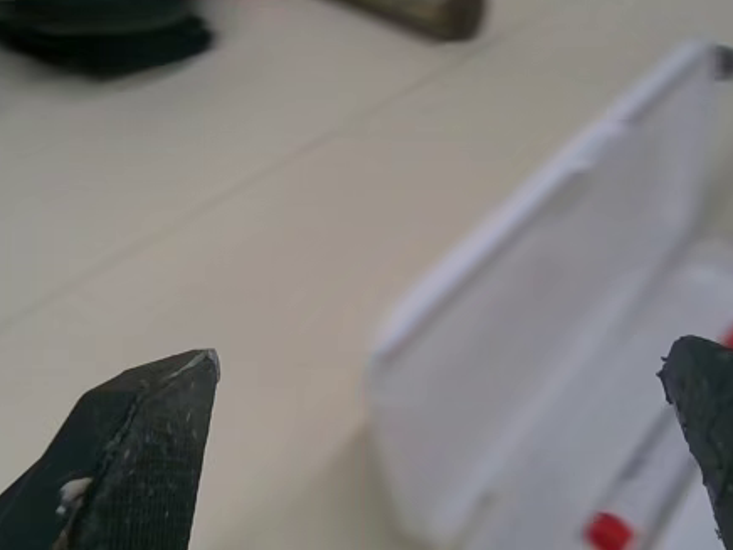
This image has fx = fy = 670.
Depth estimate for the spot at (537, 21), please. 491 millimetres
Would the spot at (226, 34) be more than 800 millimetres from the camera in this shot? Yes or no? no
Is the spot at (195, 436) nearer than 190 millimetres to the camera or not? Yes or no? yes
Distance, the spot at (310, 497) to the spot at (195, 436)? 146 millimetres
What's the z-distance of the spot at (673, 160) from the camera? 264 millimetres
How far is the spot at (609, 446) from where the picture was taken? 235 millimetres
